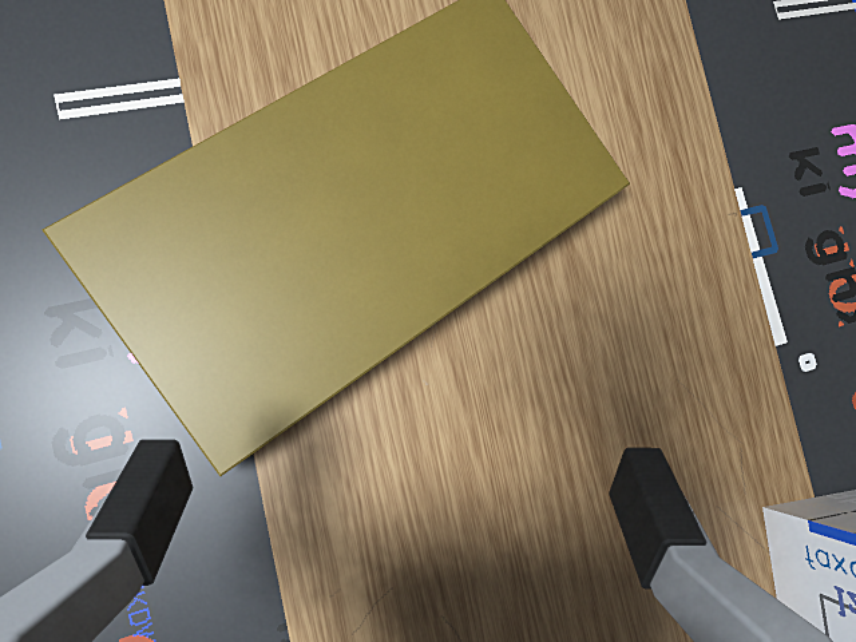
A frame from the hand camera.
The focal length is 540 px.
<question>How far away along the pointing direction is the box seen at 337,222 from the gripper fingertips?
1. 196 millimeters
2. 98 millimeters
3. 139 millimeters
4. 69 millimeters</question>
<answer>2.</answer>
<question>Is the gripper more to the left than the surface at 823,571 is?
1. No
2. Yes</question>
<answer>2.</answer>
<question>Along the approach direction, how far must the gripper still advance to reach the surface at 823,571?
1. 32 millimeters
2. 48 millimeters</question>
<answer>1.</answer>
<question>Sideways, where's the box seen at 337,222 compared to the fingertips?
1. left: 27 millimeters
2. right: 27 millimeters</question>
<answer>1.</answer>
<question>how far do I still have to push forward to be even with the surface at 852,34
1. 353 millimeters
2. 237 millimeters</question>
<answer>2.</answer>
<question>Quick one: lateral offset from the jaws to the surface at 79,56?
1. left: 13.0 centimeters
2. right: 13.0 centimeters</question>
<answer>1.</answer>
